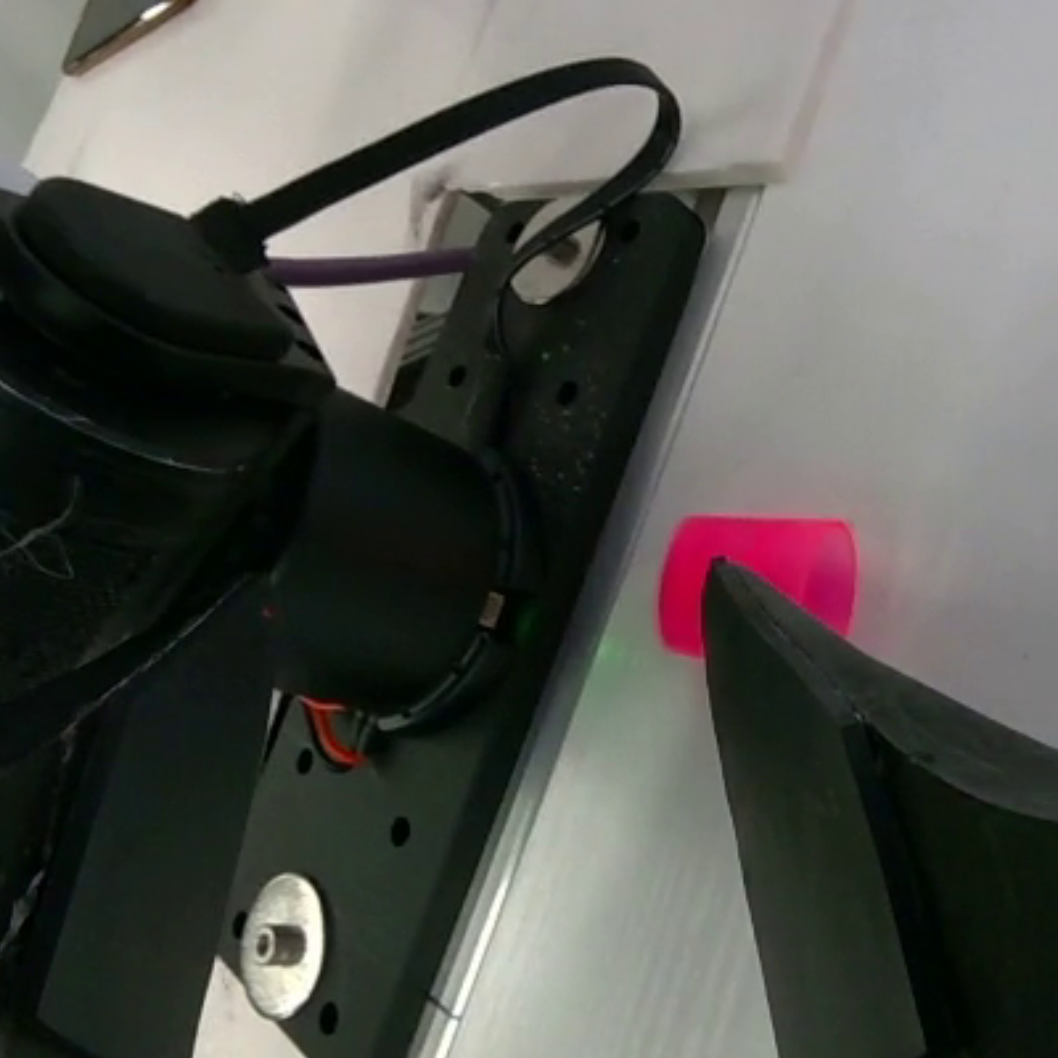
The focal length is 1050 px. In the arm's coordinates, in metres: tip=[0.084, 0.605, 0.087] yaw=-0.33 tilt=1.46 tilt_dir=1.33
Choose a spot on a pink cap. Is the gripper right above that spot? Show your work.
Pink cap: at (805, 556)
Where the gripper would land: (710, 689)
Error right in the image ≈ 0.028 m
Error up in the image ≈ 0.013 m
Image right, in the arm's axes = (cos(yaw), sin(yaw)) = (cos(-0.33), sin(-0.33)) = (0.946, -0.324)
Image up, in the arm's axes = (-sin(yaw), cos(yaw)) = (0.324, 0.946)
Move = error right × image right + error up × image up = 0.028 × (0.946, -0.324) + 0.013 × (0.324, 0.946) = (0.031, 0.003) m
Goal = tip + move = (0.084, 0.605) + (0.031, 0.003) = (0.115, 0.608) m
Distance to move = √(0.031² + 0.003²) = 0.031 m
Lined up (within 0.02 m)? 0.031 ≥ 0.02, so no
